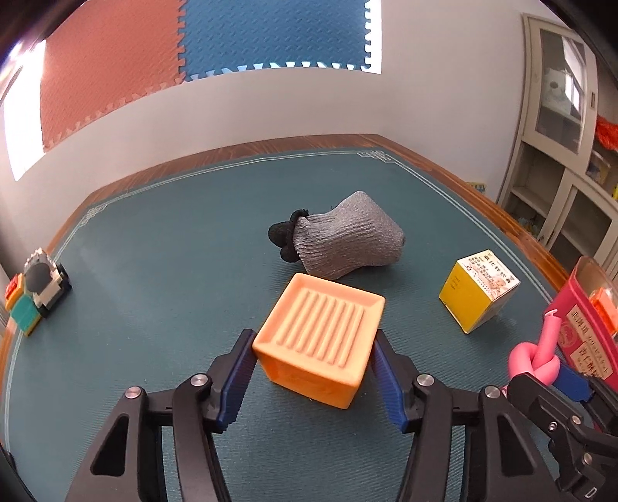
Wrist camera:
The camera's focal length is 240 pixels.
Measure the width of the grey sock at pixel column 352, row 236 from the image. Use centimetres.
Approximately 5.4 cm.
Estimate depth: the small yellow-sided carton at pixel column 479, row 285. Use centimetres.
Approximately 14.1 cm.
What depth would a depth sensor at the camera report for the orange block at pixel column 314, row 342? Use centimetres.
Approximately 10.9 cm.
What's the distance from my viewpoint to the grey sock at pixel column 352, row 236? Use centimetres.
Approximately 18.1 cm.
